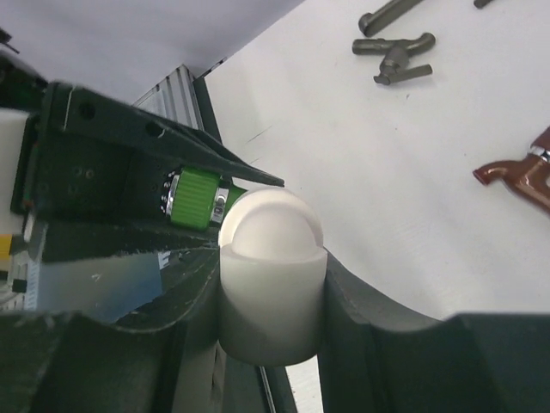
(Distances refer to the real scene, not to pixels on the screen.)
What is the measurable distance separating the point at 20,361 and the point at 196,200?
155mm

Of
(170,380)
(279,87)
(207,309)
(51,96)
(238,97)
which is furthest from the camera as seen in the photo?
(238,97)

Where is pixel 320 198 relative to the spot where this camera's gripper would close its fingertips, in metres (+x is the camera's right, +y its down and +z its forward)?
(0.060, -0.033, 0.284)

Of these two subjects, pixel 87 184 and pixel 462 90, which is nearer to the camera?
pixel 87 184

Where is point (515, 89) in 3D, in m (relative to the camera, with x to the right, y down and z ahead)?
(0.259, -0.131, 0.360)

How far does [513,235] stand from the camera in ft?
1.044

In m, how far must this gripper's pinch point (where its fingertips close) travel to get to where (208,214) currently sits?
0.055

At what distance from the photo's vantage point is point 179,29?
0.634 metres

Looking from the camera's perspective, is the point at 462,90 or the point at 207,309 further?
the point at 462,90

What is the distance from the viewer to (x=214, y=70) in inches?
25.28

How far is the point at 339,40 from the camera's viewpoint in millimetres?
509

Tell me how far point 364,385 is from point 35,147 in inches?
6.64

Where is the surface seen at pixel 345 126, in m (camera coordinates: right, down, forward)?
(0.093, -0.114, 0.452)

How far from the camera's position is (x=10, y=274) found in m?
0.735

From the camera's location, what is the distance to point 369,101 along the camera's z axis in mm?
446

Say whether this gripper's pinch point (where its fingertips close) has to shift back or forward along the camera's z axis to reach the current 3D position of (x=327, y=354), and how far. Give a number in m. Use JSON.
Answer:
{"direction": "back", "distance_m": 0.051}

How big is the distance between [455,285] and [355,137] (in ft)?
0.703

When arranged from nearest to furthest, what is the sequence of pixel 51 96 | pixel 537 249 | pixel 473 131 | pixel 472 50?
pixel 51 96 → pixel 537 249 → pixel 473 131 → pixel 472 50

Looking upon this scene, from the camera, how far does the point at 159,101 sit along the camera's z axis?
2.264 feet

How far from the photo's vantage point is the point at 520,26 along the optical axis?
0.380 m

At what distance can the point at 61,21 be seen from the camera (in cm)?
56.9

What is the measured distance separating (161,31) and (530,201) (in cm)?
64.5

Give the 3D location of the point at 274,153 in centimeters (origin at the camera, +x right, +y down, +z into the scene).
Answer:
(-0.2, -8.4, 49.8)

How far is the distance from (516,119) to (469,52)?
0.352ft

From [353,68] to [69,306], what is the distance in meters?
0.634

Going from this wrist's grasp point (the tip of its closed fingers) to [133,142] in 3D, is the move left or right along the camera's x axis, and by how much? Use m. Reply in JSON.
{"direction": "left", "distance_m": 0.070}

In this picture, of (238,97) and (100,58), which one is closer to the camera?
(238,97)
